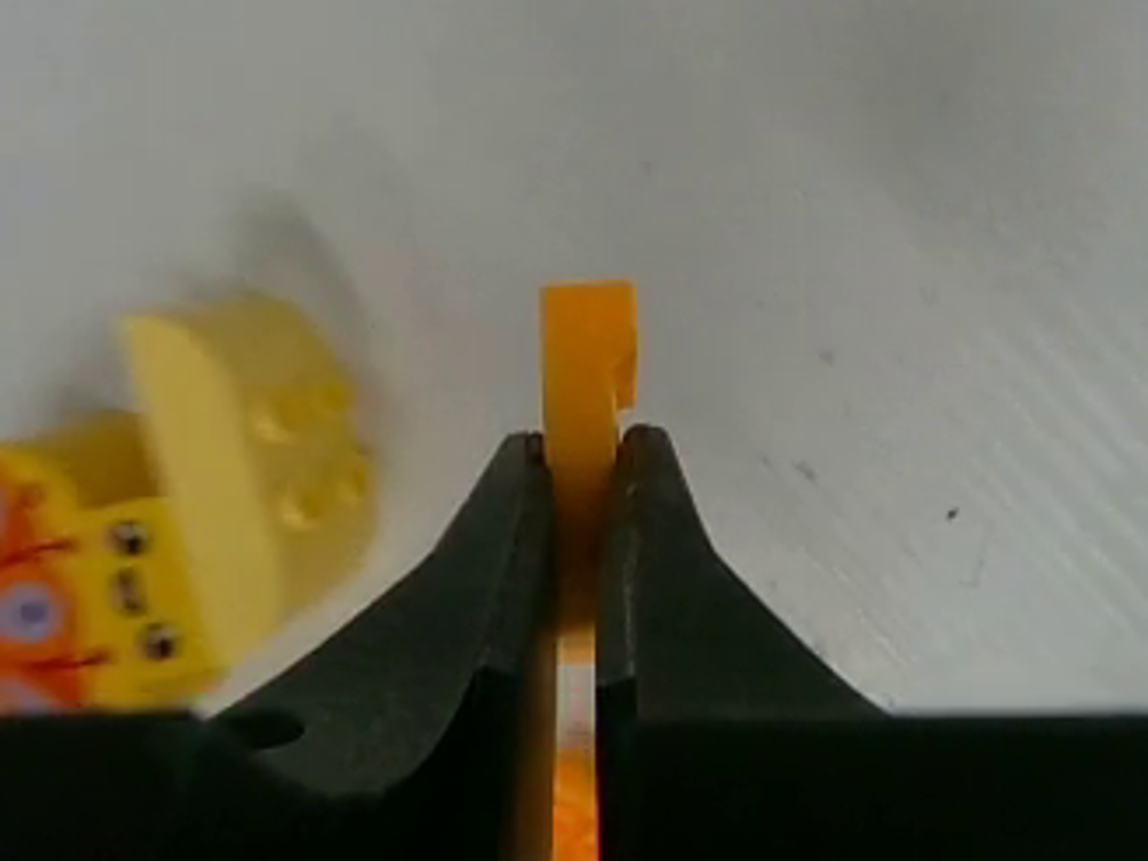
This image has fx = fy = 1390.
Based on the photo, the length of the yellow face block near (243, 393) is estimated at 5 cm.
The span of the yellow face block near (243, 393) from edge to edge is 3 cm.
